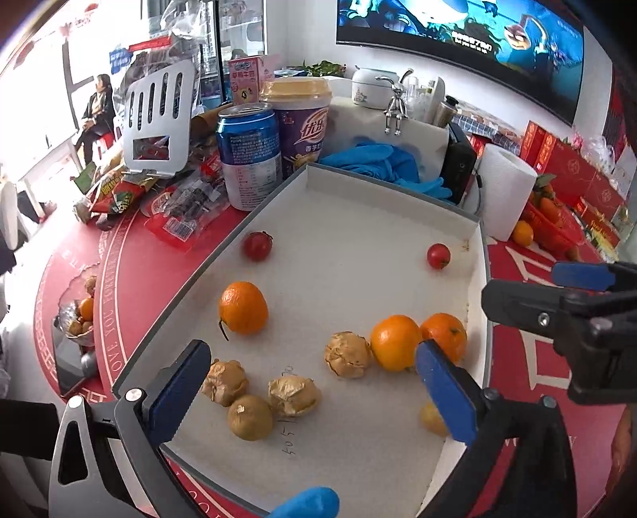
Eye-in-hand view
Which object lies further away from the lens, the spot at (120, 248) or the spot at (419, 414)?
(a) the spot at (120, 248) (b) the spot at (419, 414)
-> a
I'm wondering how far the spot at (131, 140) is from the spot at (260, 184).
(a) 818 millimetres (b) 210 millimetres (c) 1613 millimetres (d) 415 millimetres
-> b
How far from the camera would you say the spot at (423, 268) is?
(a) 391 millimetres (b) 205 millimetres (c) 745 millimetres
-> b
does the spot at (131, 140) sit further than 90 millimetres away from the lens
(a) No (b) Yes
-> b
